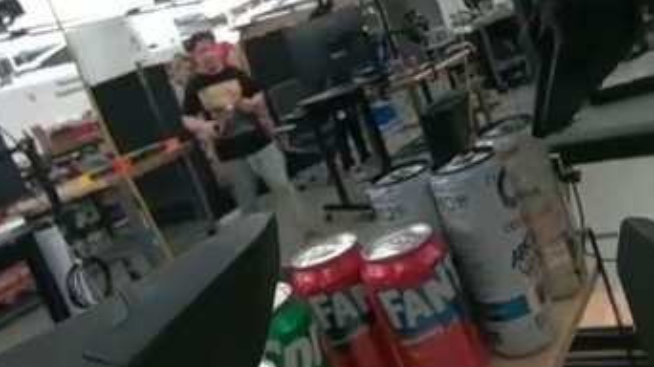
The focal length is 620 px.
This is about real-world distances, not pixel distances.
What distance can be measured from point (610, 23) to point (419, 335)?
237 mm

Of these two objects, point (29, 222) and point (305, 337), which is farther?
point (29, 222)

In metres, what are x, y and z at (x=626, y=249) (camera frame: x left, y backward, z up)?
(-0.050, -0.100, -0.011)

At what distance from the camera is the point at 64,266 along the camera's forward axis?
3344 millimetres

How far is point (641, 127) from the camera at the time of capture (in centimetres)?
90.5

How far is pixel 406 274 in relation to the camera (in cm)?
42.1

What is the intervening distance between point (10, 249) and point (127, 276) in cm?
137.9

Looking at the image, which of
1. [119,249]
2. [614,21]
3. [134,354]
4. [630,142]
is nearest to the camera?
[134,354]

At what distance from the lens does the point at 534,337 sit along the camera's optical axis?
1.522ft

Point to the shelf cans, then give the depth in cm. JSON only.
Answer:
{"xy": [427, 310], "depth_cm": 42.4}

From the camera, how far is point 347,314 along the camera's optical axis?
0.47 m

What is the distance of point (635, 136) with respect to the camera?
0.91 meters

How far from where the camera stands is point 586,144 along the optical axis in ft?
3.19

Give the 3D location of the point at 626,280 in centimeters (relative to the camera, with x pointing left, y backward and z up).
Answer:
(-5.0, -10.0, -1.6)

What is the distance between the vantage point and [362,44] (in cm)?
426.7

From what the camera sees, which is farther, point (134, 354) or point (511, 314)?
point (511, 314)

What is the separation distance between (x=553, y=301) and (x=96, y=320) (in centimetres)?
48.9

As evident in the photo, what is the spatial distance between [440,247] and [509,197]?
0.07 metres
